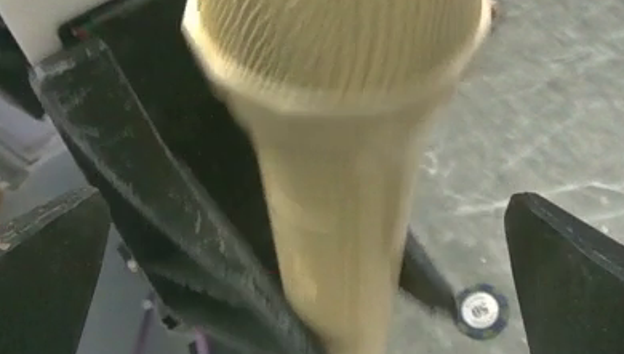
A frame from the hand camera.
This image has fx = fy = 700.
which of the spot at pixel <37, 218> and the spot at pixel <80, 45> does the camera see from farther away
Depth comparison of the spot at pixel <37, 218> and the spot at pixel <80, 45>: the farther is the spot at pixel <80, 45>.
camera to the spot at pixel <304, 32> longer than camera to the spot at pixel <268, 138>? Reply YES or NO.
NO.
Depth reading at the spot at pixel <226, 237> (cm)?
In this image, the depth of the spot at pixel <226, 237> is roughly 19.4 cm.
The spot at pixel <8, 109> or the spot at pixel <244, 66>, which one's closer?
In this photo, of the spot at pixel <244, 66> and the spot at pixel <8, 109>, the one closer to the camera is the spot at pixel <244, 66>.
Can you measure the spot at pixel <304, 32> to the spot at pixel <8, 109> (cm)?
The real-world distance between the spot at pixel <304, 32> and the spot at pixel <8, 109> is approximately 76.2 cm.
